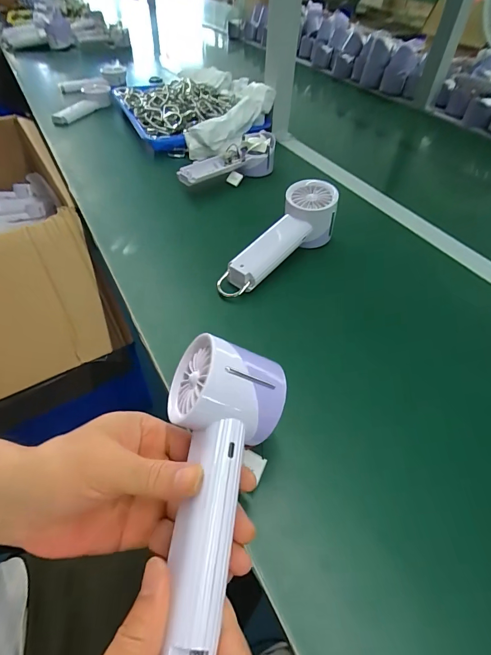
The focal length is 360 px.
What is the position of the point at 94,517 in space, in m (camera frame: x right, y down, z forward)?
(-0.090, 0.113, 0.214)

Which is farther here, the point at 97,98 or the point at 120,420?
the point at 97,98

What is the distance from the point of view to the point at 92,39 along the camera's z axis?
1.279m

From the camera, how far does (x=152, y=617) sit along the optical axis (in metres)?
0.175

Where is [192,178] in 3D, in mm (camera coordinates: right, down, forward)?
(-79, -223, 535)

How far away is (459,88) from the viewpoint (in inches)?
32.67

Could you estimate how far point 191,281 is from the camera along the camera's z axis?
83.6 centimetres

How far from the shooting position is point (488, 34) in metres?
1.083

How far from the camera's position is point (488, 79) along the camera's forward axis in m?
0.805

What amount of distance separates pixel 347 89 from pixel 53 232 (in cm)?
92.0

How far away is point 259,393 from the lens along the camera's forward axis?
9.12 inches

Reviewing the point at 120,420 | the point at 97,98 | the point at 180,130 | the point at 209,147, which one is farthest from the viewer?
the point at 97,98

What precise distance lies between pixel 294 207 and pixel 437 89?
0.682m

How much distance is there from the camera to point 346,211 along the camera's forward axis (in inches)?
19.70

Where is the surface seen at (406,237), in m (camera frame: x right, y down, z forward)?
(0.224, -0.125, 0.497)

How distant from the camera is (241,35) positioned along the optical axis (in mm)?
1451

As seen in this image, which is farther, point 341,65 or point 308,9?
point 308,9

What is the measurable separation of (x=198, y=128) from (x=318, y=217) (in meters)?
0.346

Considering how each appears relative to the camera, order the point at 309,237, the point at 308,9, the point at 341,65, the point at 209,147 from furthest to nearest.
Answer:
the point at 308,9, the point at 341,65, the point at 209,147, the point at 309,237

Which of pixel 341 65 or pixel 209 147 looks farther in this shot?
pixel 341 65

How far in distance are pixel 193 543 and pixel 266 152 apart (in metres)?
0.566

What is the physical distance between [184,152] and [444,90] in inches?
27.18

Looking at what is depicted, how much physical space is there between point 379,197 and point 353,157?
653 mm
